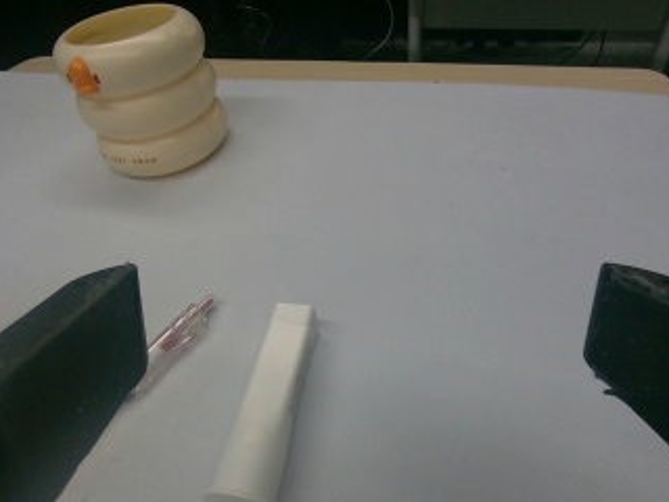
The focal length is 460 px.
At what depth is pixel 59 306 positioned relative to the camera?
0.224 feet

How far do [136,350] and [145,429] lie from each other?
13.7 cm

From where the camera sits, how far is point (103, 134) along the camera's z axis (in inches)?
12.69

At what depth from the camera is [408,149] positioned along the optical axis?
1.095 feet

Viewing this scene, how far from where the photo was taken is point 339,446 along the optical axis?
0.18 meters

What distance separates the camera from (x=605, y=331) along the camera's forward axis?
0.270 feet

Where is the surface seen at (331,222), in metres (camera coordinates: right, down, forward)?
(-0.002, -0.018, 0.284)

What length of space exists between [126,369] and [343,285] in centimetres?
17.1

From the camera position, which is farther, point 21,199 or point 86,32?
point 21,199

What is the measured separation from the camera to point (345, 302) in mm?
238

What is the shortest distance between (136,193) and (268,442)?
23.3 centimetres

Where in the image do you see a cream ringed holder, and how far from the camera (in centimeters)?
(145,88), 29.2 centimeters

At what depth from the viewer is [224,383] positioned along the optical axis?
0.21 meters

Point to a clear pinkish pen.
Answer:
[178,337]

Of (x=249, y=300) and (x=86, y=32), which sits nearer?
(x=249, y=300)

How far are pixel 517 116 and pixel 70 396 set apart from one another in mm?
358

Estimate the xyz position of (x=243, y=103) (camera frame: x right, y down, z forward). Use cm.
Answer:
(-8.5, -13.7, 41.8)

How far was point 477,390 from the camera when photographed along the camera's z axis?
0.20m

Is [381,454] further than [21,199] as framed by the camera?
No

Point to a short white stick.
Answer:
[266,413]
